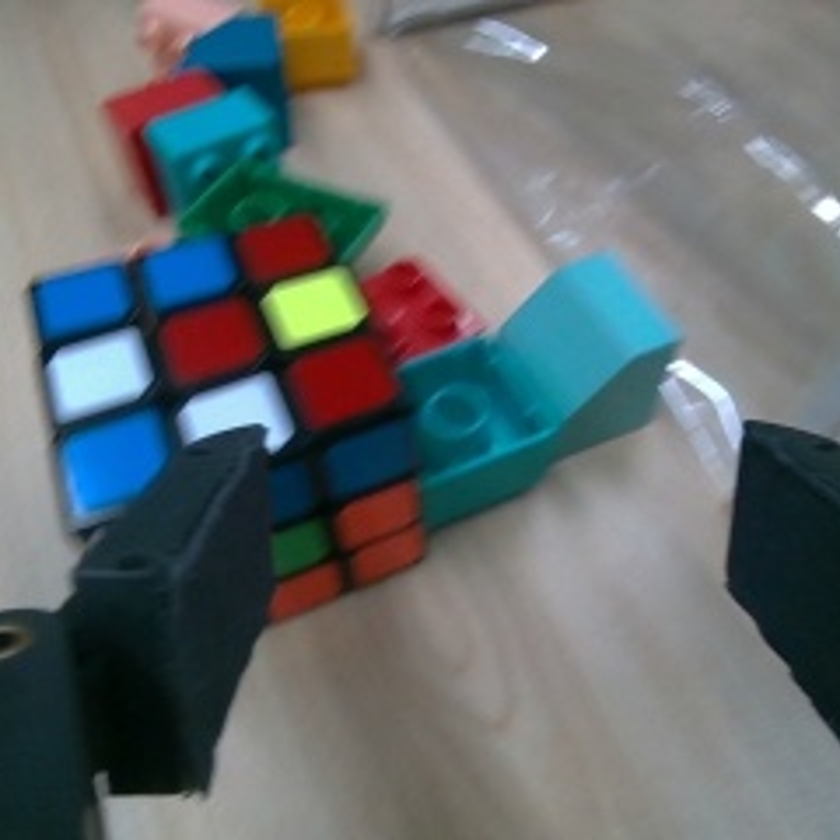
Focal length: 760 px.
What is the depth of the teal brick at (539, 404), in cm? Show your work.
Physical size ≈ 3.5 cm
Opposite edges: (498, 331), (567, 453)
Size in the image = √((567 - 498)² + (453 - 331)²) = 140 px
Depth = focal length × physical size / size in the image = 760 × 3.5 / 140 = 19.0 cm
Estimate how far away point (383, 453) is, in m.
0.136
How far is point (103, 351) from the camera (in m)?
0.136
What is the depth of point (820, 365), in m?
0.204
